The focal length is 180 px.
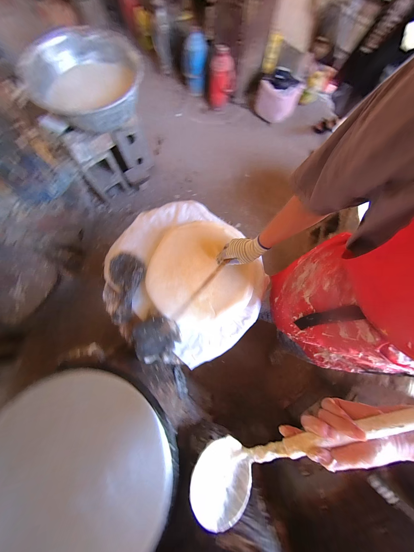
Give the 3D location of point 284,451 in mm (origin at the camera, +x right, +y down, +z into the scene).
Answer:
(110, 248, 256)

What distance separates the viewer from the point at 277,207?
4.633ft

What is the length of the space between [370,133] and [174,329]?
58.4cm

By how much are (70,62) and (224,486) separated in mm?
1611

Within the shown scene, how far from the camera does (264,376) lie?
114.1 cm

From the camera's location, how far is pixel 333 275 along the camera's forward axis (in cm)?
37.8

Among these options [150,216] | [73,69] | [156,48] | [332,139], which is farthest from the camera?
[156,48]

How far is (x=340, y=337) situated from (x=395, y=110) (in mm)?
401

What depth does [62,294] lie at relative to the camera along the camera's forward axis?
1170 mm

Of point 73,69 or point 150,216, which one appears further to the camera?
point 73,69

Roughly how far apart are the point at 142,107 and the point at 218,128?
0.647 metres

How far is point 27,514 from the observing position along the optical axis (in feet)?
1.065

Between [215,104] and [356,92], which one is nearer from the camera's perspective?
[356,92]

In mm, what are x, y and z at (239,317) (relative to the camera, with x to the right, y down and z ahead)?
(112, 144, 630)

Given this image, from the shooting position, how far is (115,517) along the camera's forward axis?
330 mm

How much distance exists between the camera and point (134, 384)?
402mm

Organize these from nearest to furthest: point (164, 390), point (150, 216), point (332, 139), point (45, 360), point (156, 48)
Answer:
point (332, 139), point (164, 390), point (150, 216), point (45, 360), point (156, 48)

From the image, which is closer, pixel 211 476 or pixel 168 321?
pixel 211 476

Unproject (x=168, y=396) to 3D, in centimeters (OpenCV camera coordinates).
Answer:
(-11.3, 35.9, 53.6)

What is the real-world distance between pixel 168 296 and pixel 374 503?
789mm

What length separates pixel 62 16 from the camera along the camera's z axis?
146.9 centimetres

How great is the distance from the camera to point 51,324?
3.825 ft

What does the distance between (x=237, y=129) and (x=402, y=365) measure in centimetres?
194.8
